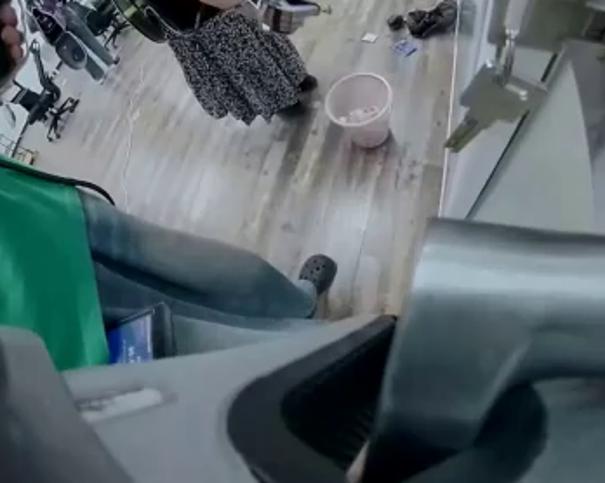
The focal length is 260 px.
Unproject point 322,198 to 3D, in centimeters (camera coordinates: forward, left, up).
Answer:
(115.0, -8.2, 18.3)

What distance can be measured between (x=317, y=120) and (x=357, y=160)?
335 millimetres

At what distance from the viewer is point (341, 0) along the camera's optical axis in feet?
4.61

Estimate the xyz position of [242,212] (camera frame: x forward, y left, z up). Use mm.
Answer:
(1333, 293, 133)

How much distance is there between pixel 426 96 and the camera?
1003 millimetres

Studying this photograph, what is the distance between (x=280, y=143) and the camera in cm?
131.6

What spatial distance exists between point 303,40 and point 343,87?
2.750ft

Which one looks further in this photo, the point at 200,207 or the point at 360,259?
the point at 200,207

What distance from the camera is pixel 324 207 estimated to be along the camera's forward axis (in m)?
1.14

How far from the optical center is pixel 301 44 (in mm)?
1439

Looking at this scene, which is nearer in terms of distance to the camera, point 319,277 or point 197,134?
point 319,277

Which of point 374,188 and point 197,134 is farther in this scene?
point 197,134

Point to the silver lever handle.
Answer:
(586, 296)

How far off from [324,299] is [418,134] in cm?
80.8

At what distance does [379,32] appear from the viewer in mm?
1196

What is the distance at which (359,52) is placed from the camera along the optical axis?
4.025ft

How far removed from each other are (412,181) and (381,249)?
1.010 feet

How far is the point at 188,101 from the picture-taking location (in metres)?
1.78
